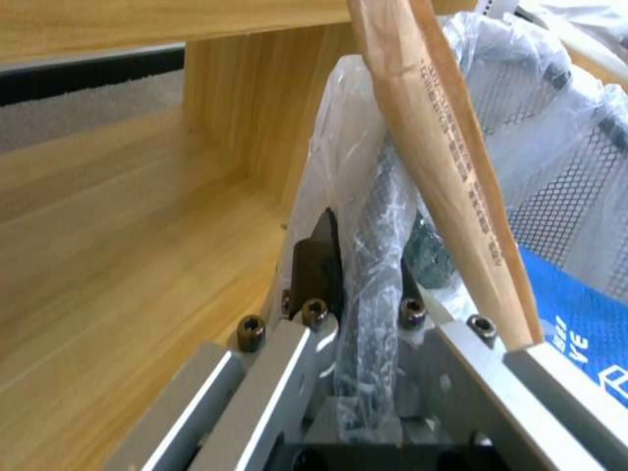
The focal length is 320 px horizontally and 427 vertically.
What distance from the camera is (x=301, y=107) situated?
523 mm

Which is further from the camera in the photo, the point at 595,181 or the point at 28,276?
the point at 28,276

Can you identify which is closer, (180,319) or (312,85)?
(180,319)

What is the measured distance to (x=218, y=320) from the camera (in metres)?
0.420

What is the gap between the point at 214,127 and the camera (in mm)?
645

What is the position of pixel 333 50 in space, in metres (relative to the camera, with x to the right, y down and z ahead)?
(0.031, -0.207, 0.467)

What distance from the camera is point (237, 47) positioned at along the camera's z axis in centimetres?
56.4

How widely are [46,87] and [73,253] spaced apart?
0.449 m

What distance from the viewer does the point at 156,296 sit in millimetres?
411

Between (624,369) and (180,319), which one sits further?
(180,319)

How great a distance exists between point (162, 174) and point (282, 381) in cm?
54.3

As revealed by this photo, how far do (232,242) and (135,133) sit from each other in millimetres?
261

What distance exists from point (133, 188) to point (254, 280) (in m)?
0.226

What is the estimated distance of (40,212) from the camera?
0.428 m

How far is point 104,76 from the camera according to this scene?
758 millimetres

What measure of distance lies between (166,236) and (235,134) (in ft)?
0.719

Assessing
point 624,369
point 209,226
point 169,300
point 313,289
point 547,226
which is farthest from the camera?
point 209,226

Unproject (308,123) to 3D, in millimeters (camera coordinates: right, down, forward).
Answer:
(-7, -140, 520)

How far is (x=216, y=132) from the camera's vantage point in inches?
25.53

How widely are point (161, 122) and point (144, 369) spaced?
16.12 inches

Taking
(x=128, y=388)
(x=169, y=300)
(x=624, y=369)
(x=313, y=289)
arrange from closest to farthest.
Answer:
(x=313, y=289) < (x=624, y=369) < (x=128, y=388) < (x=169, y=300)

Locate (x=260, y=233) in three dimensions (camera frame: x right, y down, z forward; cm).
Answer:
(-8.8, -0.6, 53.9)

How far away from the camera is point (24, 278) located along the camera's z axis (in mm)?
371
